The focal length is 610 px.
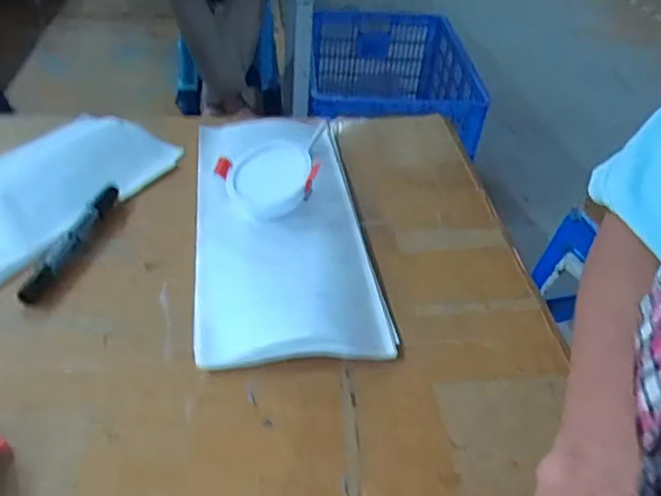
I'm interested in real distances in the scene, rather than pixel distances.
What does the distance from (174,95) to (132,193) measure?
6.526 ft

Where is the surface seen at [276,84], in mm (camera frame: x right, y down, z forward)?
(-233, -704, 2613)

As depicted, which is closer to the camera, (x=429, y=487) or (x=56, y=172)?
(x=429, y=487)

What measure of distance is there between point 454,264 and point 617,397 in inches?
8.58

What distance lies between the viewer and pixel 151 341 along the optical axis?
1.318ft

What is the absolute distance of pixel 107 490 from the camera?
0.313m

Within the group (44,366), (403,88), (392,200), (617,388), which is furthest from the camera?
(403,88)

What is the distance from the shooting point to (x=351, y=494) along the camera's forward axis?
1.087 ft

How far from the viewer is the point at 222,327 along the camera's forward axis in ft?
1.334

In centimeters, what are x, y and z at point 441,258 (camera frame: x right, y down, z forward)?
(8.8, 0.8, 48.9)

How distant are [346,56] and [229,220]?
1905 millimetres

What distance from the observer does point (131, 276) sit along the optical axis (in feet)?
1.478

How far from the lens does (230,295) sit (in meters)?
0.428

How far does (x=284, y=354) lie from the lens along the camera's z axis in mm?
389

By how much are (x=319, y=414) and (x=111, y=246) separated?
21.6 centimetres

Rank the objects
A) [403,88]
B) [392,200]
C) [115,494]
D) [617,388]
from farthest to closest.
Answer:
[403,88]
[392,200]
[115,494]
[617,388]

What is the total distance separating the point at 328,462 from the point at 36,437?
0.545 ft

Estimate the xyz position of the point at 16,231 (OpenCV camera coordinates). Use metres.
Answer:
(-0.249, -0.013, 0.472)

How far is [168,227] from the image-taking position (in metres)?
0.493

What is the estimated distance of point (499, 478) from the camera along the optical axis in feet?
1.124

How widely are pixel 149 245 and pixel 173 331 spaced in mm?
96

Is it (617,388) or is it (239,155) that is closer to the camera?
(617,388)

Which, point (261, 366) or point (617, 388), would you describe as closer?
point (617, 388)
